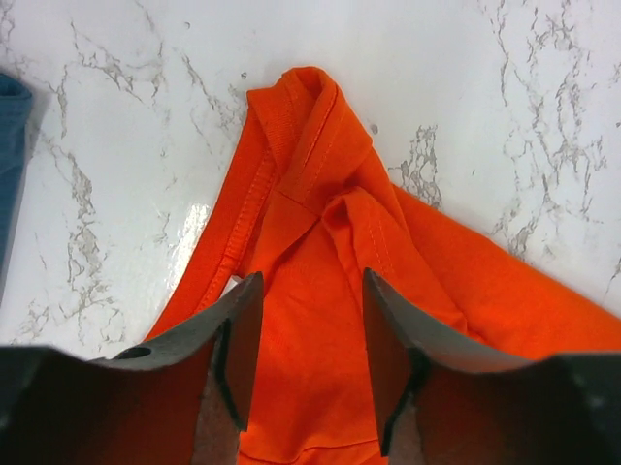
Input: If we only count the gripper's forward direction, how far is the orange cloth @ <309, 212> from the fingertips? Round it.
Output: 6 cm forward.
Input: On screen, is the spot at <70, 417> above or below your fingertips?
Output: Below.
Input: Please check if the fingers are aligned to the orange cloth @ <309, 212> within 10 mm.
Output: no
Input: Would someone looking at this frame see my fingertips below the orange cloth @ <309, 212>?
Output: Yes.
